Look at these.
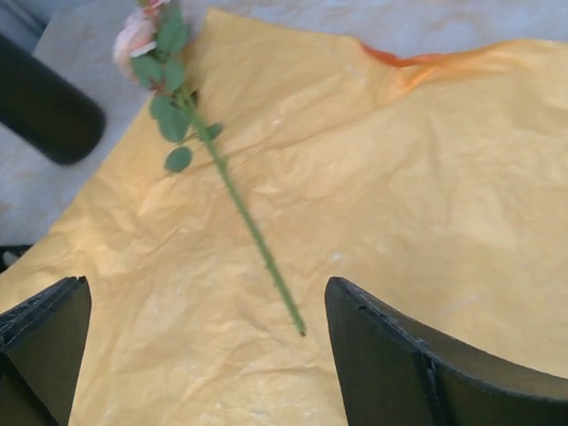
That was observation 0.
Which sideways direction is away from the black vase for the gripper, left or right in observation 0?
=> right
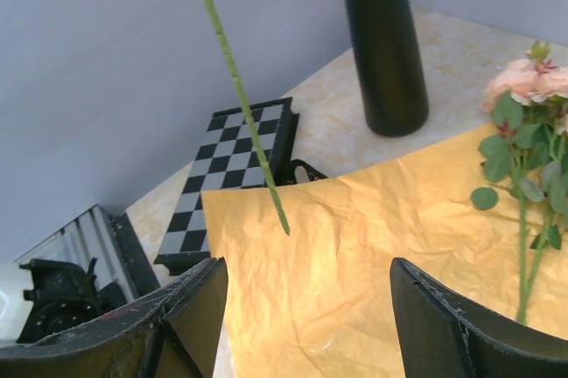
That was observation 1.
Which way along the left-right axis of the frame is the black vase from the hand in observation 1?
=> right
